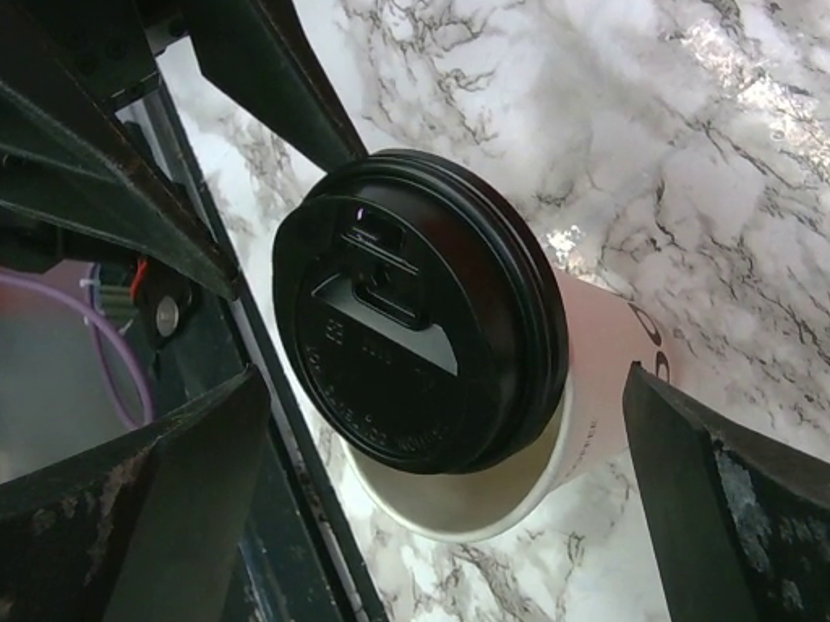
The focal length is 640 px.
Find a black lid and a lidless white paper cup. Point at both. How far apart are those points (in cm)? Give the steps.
Black lid: pixel (420, 313), depth ≈ 15.2 cm
Lidless white paper cup: pixel (449, 507), depth ≈ 18.3 cm
Gap across the image ≈ 5.7 cm
Depth gap = 18.3 - 15.2 = 3.1 cm
Distance = sqrt(gap across the image^2 + depth gap^2) = sqrt(5.7^2 + 3.1^2) = 6.5 cm
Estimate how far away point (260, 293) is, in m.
0.421
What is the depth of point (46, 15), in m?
0.161
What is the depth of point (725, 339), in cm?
23.9
